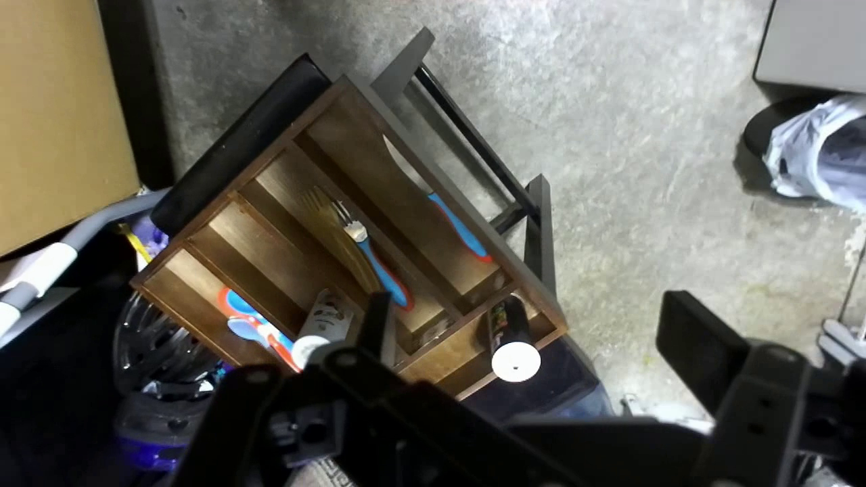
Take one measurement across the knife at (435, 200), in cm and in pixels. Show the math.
Physical size ≈ 15.5 cm
Opposite edges: (383, 138), (488, 262)
Size in pixels = √((488 − 383)² + (262 − 138)²) = 162 px
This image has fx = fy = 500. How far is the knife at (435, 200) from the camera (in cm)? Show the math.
Depth = focal length × physical size / size in pixels = 500 × 15.5 / 162 = 47.8 cm
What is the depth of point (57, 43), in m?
0.576
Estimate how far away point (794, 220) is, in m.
1.198
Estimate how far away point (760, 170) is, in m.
1.152
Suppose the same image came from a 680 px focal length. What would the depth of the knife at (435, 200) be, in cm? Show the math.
Depth = focal length × physical size / size in pixels = 680 × 15.5 / 162 = 65.1 cm
